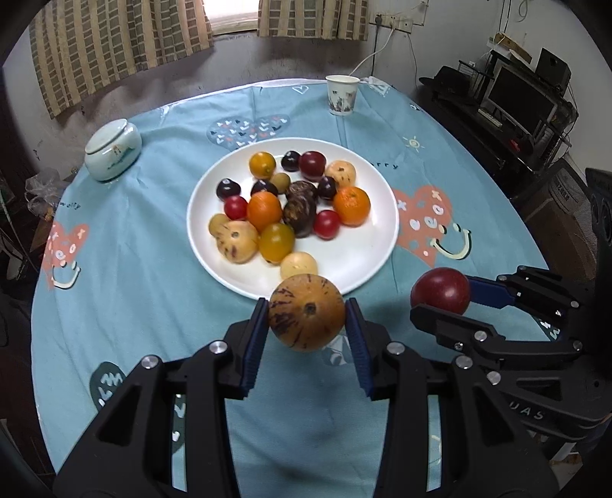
What's the range from the camera to the spot at pixel [138, 219] in m? A rough figure will do. Answer in a sentence.

From where the picture was taken, the spot at pixel [138, 219] is about 0.28 m away.

Please estimate how far the tan speckled fruit near [306, 312] lies from the spot at pixel [138, 219]. In m, please. A rough figure will do. Answer in a sentence.

Measured point to point, the tan speckled fruit near [306, 312] and the spot at pixel [138, 219] are 0.31 m apart.

What's the z-distance of the tan speckled fruit near [306, 312] from the camera in m? A rough figure will do. Answer in a sentence.

The camera sees the tan speckled fruit near [306, 312] at a depth of 0.11 m.

So how far away from us is the spot at pixel [298, 284] in this picture in m? A rough figure will do. Answer in a sentence.

The spot at pixel [298, 284] sits 0.12 m from the camera.

Which has more distance from the camera: the spot at pixel [307, 276] or the spot at pixel [332, 225]? Answer in a sentence.

Given the spot at pixel [332, 225] and the spot at pixel [307, 276], the farther one from the lens is the spot at pixel [332, 225].

Is the separation between the spot at pixel [202, 231] and the camera under 0.1 m? Return a boolean.

False

What distance separates the spot at pixel [298, 284] from the spot at pixel [373, 403] in m? A rough figure will do. Answer in a sentence.

The spot at pixel [298, 284] and the spot at pixel [373, 403] sit about 0.17 m from each other.

Can you tell me which is farther away, the spot at pixel [373, 403] or the spot at pixel [369, 325]? Answer in a sentence.

Between the spot at pixel [369, 325] and the spot at pixel [373, 403], the one that lies farther from the camera is the spot at pixel [373, 403].

